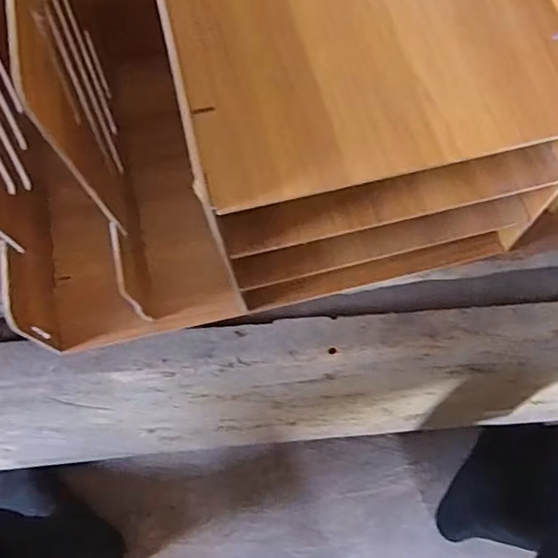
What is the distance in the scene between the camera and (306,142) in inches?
11.86

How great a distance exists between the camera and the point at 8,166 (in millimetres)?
437

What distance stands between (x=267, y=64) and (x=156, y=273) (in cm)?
24.2

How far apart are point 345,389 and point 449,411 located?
19.5 cm

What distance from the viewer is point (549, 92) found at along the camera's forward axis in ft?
0.995

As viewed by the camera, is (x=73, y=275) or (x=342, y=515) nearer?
(x=73, y=275)

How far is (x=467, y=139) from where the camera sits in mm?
297

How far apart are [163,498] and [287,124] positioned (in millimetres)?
674

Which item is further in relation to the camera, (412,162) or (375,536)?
(375,536)

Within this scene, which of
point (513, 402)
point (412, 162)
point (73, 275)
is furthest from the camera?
point (513, 402)

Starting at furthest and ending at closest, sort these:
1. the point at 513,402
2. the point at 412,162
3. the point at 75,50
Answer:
1. the point at 513,402
2. the point at 75,50
3. the point at 412,162

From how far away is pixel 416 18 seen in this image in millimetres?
326

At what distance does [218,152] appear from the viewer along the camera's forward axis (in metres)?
0.305

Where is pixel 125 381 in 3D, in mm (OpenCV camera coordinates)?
(-141, 96, 531)

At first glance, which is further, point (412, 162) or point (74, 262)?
point (74, 262)

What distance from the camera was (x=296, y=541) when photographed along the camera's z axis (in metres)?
0.808

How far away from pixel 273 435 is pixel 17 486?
0.350 m

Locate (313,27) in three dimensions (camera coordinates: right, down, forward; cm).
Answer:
(2.2, -15.1, 32.5)

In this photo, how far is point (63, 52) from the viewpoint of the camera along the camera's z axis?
1.250 ft

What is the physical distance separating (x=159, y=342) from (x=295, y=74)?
314 millimetres

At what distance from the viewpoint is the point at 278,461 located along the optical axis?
0.842 m

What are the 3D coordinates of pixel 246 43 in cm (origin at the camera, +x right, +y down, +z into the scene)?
(-1.8, -13.9, 32.4)

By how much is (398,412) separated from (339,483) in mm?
186
